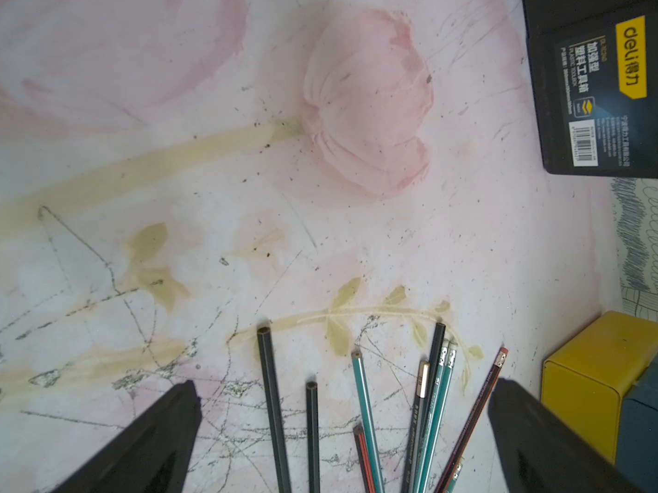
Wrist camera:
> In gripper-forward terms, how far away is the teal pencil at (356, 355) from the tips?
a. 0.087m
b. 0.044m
a
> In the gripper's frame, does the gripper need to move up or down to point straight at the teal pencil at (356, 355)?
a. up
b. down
b
